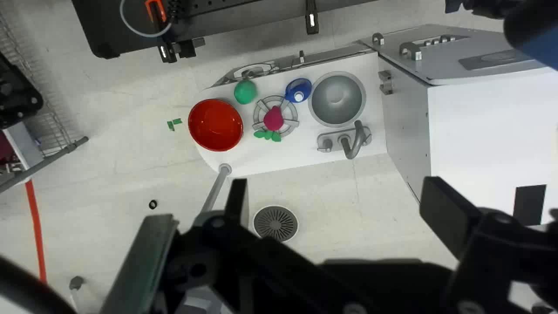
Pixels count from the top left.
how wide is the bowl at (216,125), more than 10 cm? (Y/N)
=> Y
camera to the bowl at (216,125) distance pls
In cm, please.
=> 95.8 cm
